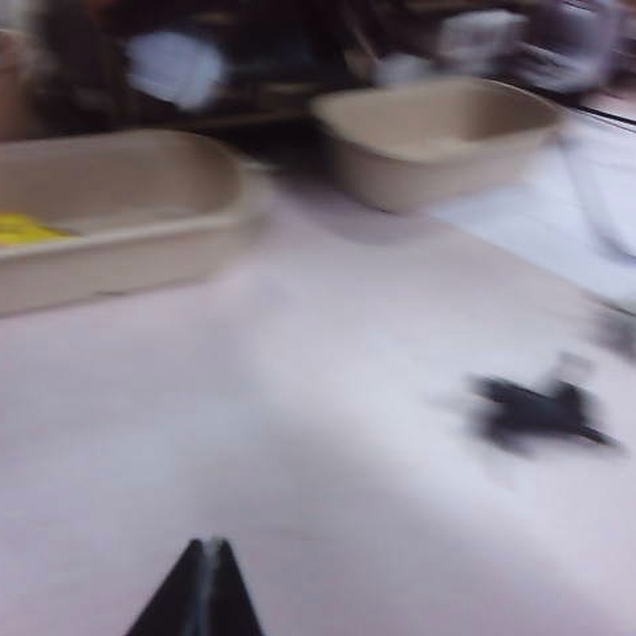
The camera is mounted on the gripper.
How far forward of the tool tip is the black cat at (538,412), along the tool axis in millimetres? Roughly is fine. Answer: 143
So is the black cat at (538,412) left of the fingers, or right of them? Answer: right
